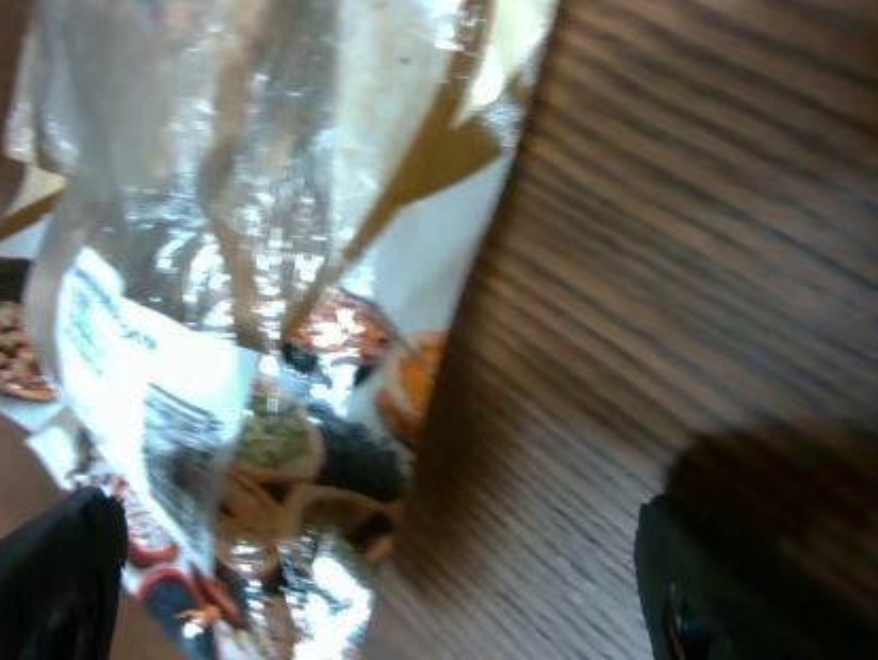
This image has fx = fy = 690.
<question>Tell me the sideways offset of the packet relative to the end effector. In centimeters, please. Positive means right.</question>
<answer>-1.7</answer>
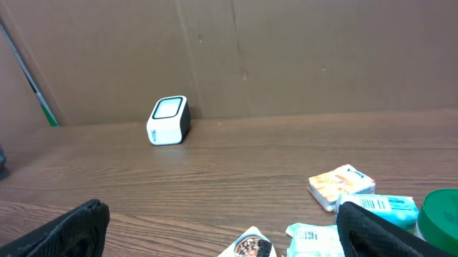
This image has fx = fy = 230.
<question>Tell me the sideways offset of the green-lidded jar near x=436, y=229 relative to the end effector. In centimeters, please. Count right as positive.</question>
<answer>16.8</answer>
